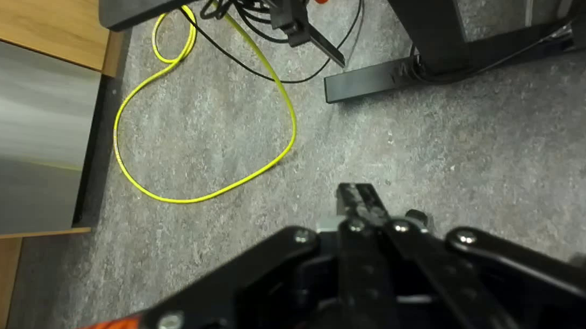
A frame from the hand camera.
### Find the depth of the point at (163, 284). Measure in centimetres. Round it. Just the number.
136

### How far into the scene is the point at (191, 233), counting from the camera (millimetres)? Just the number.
1314

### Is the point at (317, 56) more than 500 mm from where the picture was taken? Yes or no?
Yes.

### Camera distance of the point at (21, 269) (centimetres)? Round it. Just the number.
176

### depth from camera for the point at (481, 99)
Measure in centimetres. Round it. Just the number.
92

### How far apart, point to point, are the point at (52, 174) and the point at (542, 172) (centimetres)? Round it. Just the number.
145

